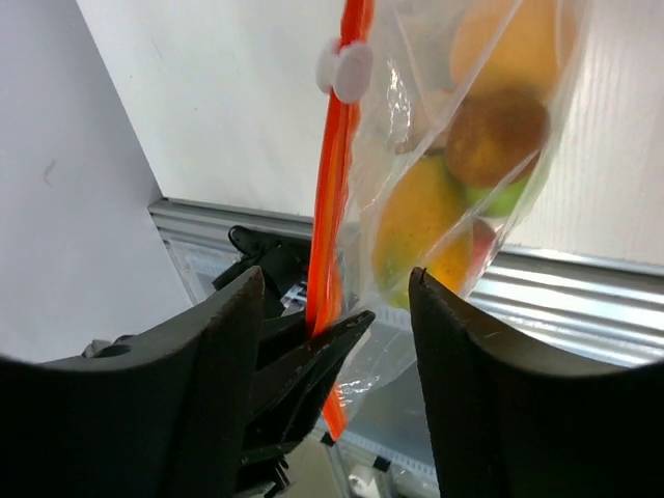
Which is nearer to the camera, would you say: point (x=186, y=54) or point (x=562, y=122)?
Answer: point (x=562, y=122)
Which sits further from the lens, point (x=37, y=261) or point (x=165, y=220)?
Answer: point (x=165, y=220)
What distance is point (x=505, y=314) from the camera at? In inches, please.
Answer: 17.1
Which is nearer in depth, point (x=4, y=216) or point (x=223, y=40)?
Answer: point (x=223, y=40)
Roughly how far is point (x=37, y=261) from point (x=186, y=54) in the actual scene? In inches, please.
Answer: 14.9
